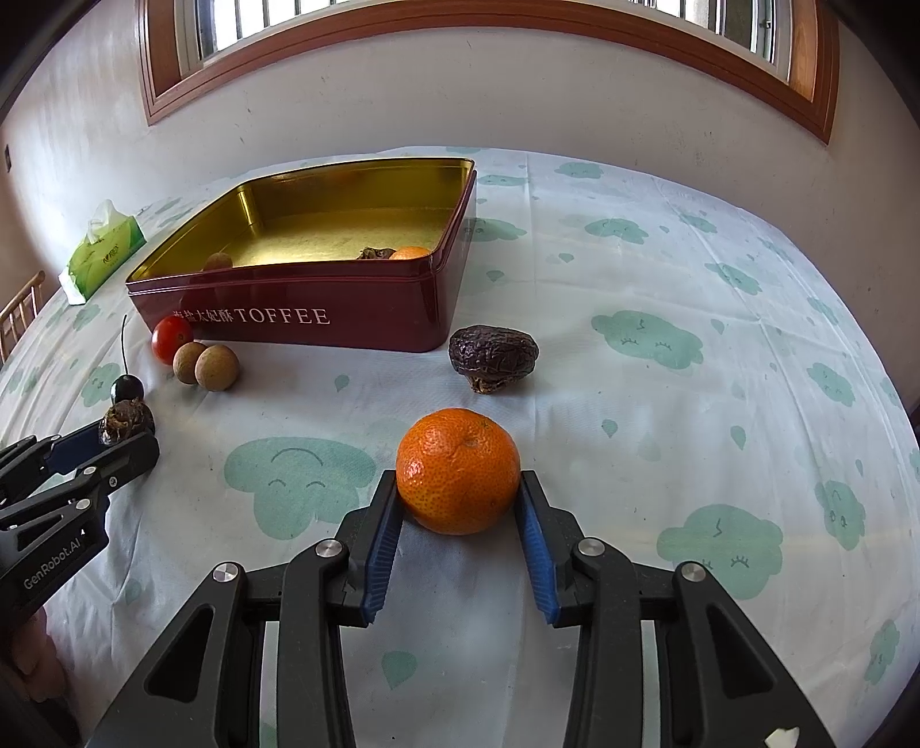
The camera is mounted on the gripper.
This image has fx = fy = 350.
Width of the tangerine at (459, 469) greater than 2.3 inches? Nope
How much distance separates the camera from the tangerine at (459, 469)? Report lengths in inches. Number only. 3.9
How far do you reckon the tablecloth at (690, 403) is from the tangerine at (459, 469)? Report lengths in inches. Number only. 5.0
